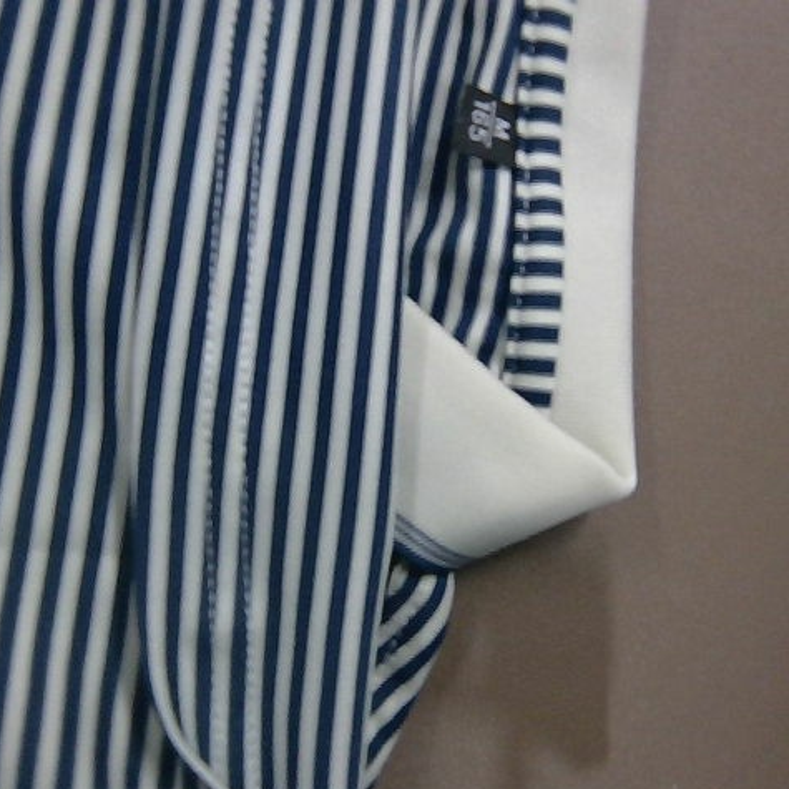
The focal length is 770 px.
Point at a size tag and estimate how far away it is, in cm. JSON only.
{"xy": [484, 118], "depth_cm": 15.7}
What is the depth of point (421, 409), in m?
0.15
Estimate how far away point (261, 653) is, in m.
0.14
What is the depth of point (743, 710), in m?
0.17
